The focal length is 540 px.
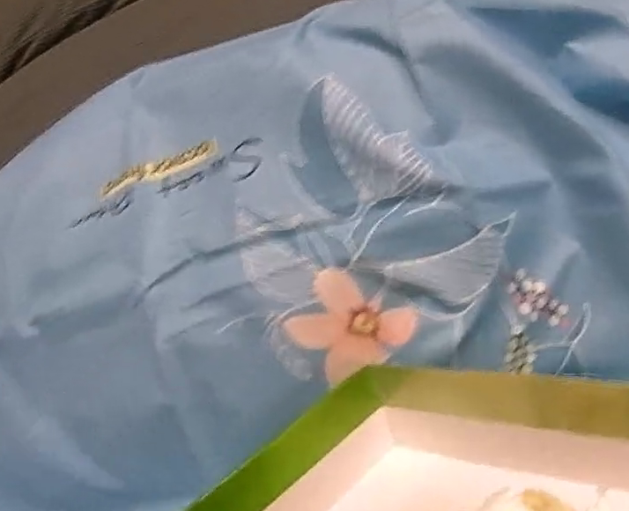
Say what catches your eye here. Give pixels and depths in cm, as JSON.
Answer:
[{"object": "box", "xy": [579, 401], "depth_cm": 25.6}]

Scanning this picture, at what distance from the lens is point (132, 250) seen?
40.7cm

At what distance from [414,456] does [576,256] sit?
7.19 inches

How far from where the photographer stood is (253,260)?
0.380 meters

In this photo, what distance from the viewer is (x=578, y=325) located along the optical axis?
35.0cm

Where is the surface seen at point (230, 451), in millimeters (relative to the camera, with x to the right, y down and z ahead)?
(-63, 146, 385)

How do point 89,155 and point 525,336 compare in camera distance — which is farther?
point 89,155

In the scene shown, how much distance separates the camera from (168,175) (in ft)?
1.370

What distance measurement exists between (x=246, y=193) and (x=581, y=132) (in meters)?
0.238

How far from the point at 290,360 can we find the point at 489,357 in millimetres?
138

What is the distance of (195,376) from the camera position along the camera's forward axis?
384mm

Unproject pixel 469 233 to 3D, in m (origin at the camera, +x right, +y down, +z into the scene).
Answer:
(0.100, -0.017, 0.344)

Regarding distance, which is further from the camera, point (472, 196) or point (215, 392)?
point (215, 392)

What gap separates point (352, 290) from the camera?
0.359 m

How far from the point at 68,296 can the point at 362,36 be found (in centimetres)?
30.7

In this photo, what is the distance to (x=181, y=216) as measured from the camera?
1.326ft

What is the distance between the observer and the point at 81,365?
0.411 m

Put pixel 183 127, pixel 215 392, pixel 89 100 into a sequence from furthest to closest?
pixel 89 100, pixel 183 127, pixel 215 392
